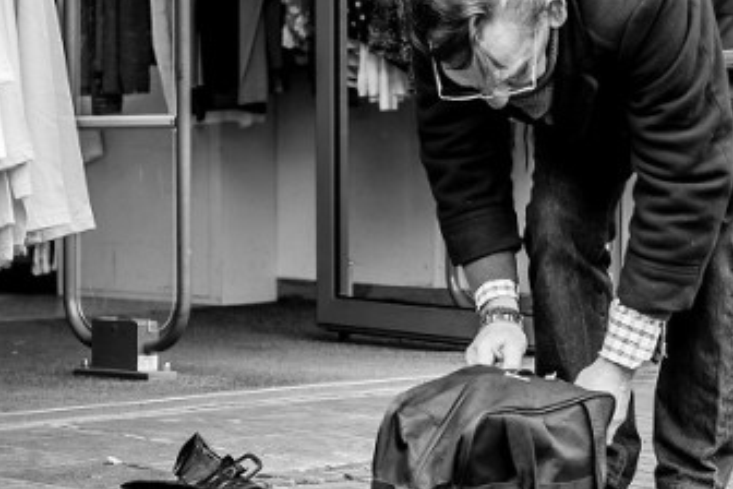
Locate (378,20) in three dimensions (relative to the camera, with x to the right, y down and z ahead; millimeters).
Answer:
(42, -784, 12725)

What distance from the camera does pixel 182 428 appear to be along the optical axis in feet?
31.6

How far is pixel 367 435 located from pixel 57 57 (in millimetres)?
2293

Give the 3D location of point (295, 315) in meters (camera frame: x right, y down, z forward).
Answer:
(-0.27, 0.27, 14.05)

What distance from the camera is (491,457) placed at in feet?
20.5

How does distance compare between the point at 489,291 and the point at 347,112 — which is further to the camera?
the point at 347,112

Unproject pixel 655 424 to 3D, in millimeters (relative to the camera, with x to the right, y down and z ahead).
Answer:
(563, 351, 7063)

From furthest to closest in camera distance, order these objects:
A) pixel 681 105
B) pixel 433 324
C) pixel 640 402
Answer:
pixel 433 324 > pixel 640 402 > pixel 681 105

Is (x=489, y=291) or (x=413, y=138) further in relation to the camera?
(x=413, y=138)

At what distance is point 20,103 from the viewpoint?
7147 mm

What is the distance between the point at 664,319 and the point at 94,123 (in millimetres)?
5480

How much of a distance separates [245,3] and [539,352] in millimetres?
6799

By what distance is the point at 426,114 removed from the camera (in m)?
6.80

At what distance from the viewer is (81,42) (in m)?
11.7

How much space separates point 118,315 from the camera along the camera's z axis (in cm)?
1181

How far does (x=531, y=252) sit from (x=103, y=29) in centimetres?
480

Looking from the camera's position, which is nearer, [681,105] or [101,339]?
[681,105]

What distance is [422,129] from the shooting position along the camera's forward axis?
22.4 feet

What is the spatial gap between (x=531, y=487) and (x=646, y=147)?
0.64 m

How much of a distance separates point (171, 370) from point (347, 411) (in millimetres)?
1574

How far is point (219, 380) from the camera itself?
444 inches

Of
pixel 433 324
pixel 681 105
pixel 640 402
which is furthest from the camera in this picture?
pixel 433 324

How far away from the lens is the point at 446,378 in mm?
6457
